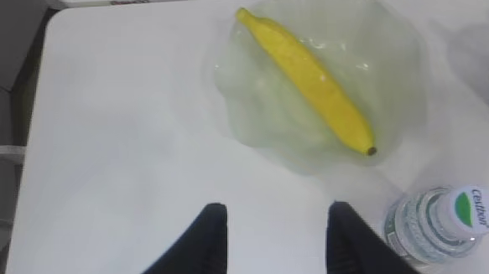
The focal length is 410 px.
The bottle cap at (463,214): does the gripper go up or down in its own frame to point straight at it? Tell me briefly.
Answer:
Move the gripper down.
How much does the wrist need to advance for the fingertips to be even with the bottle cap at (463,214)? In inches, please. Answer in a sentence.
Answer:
The along-axis distance from the fingertips to the bottle cap at (463,214) works out to 4.6 inches.
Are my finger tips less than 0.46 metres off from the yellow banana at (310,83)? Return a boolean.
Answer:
true
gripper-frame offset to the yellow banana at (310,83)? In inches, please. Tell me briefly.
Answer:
It's 1.6 inches right, 1.8 inches down and 13.0 inches forward.
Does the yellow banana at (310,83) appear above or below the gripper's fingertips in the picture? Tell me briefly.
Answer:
In the picture, the yellow banana at (310,83) is above the gripper's fingertips.
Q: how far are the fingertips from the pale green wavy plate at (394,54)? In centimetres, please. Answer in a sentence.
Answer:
The gap from the gripper tips to the pale green wavy plate at (394,54) is around 37.4 centimetres.
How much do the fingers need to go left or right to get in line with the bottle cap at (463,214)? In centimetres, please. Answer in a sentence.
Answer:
The arm's lateral step to align the jaws with the bottle cap at (463,214) is 11.6 centimetres right.
